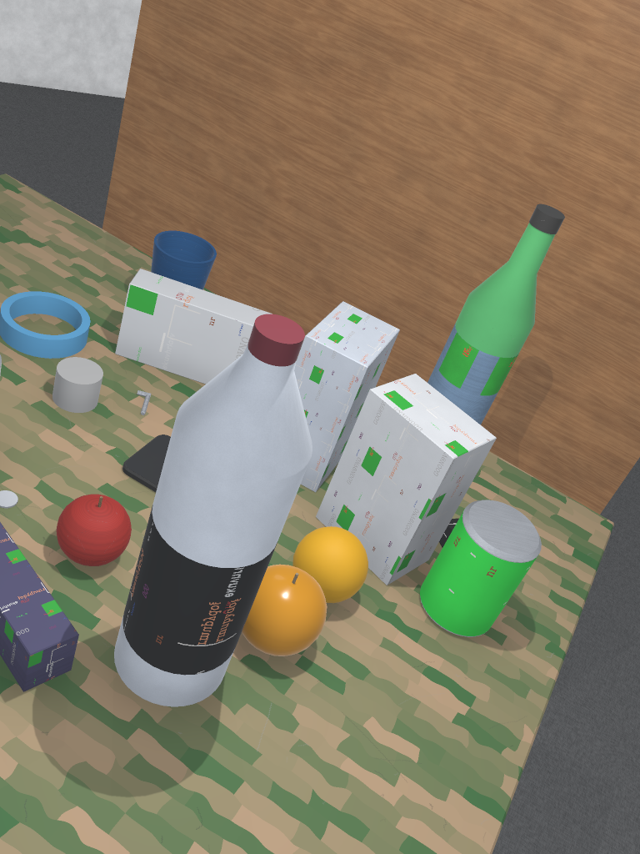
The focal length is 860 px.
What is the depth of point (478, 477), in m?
0.991
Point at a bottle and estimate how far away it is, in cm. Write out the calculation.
Location: (495, 323)
Edges: (471, 292), (534, 325)
Size in pixels = √((534 - 471)² + (325 - 292)²) = 71 px
True size ≈ 7.4 cm
Depth = focal length · true size / size in pixels = 860 · 7.4 / 71 = 89.6 cm
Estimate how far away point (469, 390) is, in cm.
93.3
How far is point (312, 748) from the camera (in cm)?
64.9
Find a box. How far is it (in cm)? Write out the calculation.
Location: (404, 474)
Edges: (345, 448), (455, 509)
Size in pixels = √((455 - 345)² + (509 - 448)²) = 126 px
True size ≈ 11.8 cm
Depth = focal length · true size / size in pixels = 860 · 11.8 / 126 = 80.5 cm
